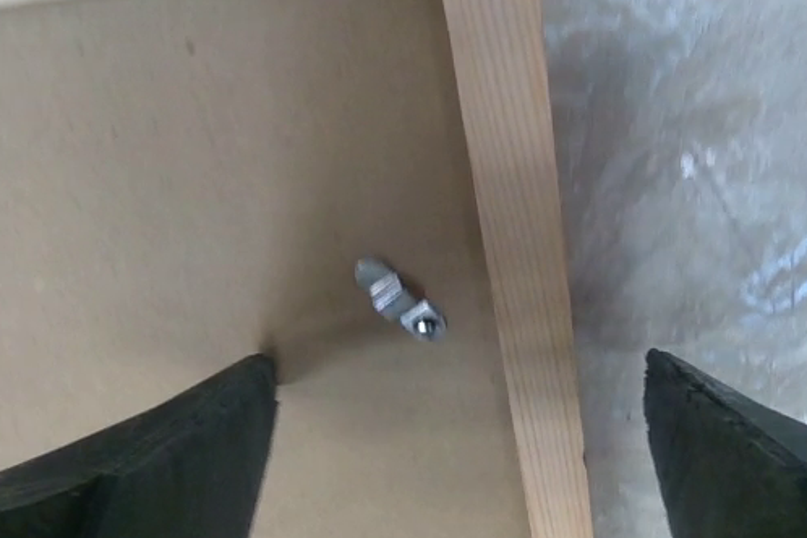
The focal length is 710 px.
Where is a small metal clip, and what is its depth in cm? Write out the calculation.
Position in the image: (401, 303)
Opposite edges: (357, 263), (437, 339)
Apparent size = √((437 - 357)² + (339 - 263)²) = 110 px
Real size ≈ 2.4 cm
Depth = focal length × real size / apparent size = 710 × 2.4 / 110 = 15.5 cm
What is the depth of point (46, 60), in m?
0.129
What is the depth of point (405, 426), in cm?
17.0
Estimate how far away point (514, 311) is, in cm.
14.3
